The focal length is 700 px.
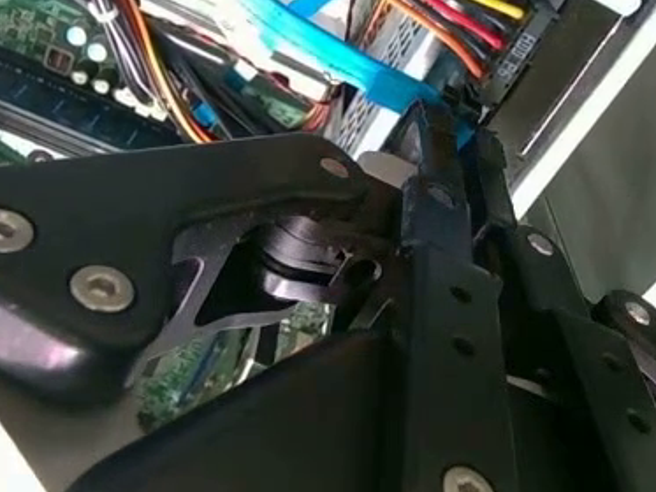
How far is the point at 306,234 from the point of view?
0.107m

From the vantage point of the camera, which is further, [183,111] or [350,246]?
[183,111]

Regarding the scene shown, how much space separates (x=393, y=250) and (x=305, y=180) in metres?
0.017

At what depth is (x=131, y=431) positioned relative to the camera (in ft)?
0.236

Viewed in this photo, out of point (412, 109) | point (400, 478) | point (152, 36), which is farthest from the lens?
point (152, 36)

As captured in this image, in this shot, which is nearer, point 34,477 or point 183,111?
point 34,477

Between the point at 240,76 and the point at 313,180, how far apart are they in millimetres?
170

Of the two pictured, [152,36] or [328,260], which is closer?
[328,260]

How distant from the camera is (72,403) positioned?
7.1cm

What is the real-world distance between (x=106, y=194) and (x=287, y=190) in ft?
0.085

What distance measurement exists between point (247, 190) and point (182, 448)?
4.0 centimetres

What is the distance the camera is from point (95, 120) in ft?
0.974

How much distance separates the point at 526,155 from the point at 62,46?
0.709 feet

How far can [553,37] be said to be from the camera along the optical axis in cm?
14.5

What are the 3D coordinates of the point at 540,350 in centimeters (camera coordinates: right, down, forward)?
(3.0, 1.5, 9.8)

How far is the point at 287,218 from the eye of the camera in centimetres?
10.4

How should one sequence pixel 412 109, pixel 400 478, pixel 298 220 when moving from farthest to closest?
pixel 412 109 > pixel 298 220 > pixel 400 478

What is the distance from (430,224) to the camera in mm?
109

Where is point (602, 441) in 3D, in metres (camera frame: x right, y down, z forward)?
(0.031, 0.022, 0.077)

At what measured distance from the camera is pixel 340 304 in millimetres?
112

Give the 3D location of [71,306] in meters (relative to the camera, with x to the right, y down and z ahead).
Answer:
(-0.024, 0.006, 0.070)

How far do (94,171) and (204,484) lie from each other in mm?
42

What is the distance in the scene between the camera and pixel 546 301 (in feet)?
0.352
